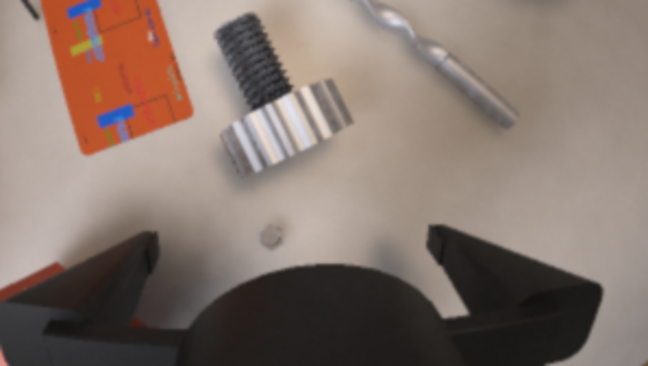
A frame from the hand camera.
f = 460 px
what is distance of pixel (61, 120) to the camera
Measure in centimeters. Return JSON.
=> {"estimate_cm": 18}
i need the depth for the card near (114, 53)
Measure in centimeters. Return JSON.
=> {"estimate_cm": 18}
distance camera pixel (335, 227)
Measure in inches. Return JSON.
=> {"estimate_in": 8}
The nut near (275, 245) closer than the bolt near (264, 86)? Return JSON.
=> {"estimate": false}
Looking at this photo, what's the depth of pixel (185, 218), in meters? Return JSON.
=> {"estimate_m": 0.19}
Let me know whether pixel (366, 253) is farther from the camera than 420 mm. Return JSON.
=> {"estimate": false}
